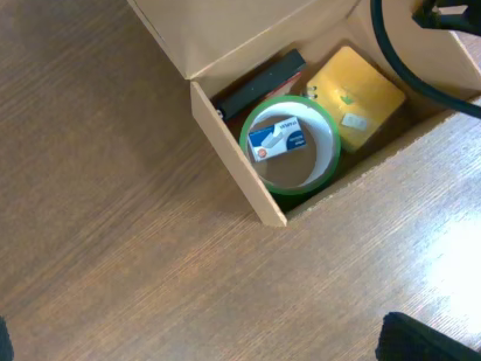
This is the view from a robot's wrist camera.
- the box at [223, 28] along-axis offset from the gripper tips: 25.3 cm
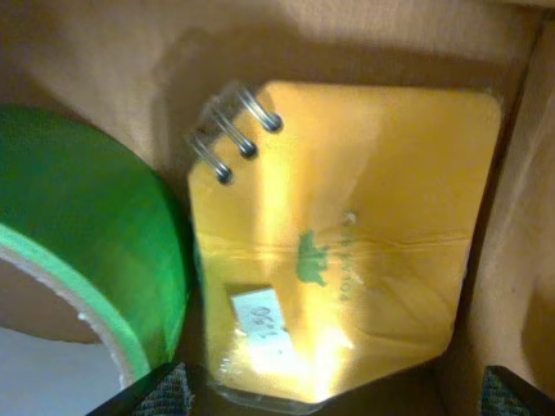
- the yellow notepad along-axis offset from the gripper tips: 2.5 cm
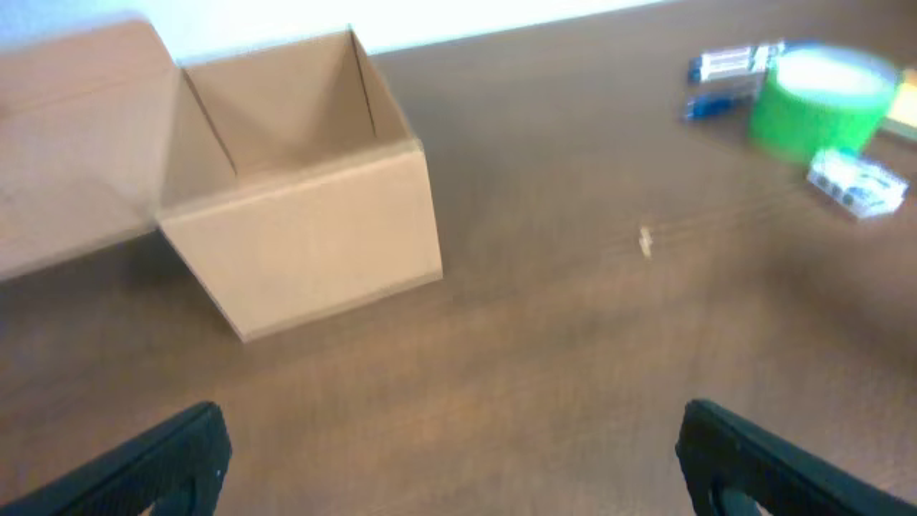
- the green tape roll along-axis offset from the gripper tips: 32.7 cm
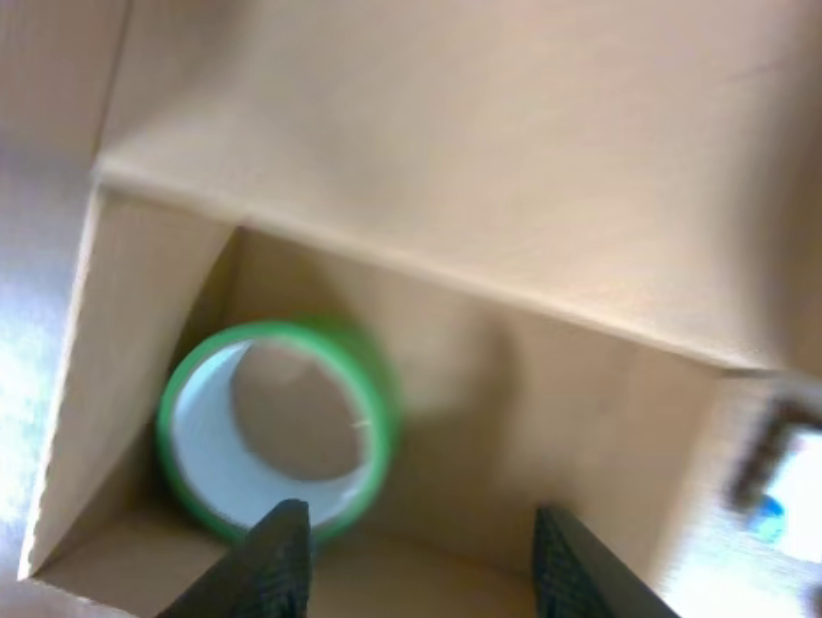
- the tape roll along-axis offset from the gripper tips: 12.4 cm
